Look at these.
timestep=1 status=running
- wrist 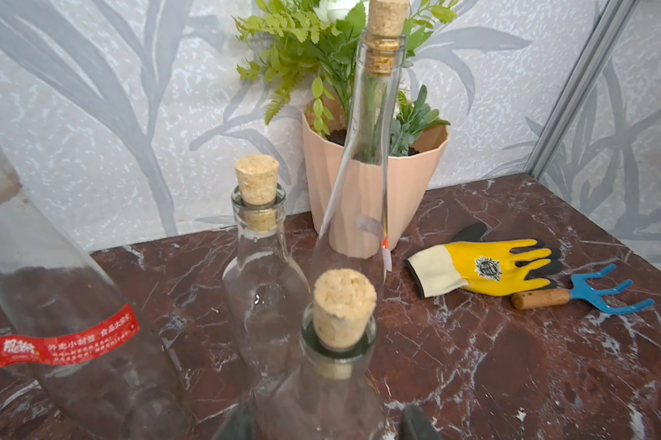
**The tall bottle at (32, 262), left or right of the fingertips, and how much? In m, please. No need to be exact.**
left: 0.15

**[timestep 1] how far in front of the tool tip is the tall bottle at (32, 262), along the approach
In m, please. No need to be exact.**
0.08

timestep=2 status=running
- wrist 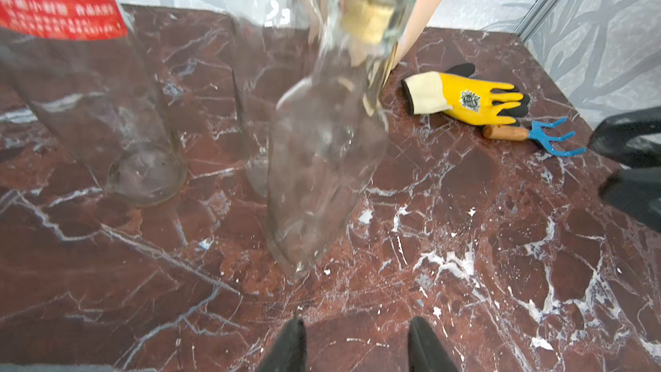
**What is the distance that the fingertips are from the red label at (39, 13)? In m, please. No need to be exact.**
0.20

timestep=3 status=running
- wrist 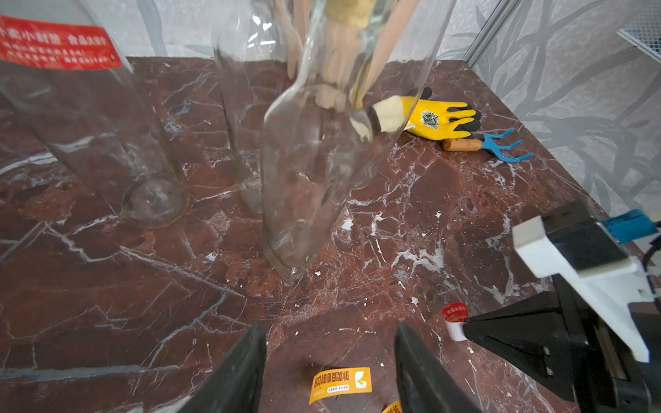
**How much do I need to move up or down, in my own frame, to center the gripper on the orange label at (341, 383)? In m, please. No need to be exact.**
down: 0.17

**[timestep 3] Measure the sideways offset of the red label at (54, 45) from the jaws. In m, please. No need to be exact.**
left: 0.14

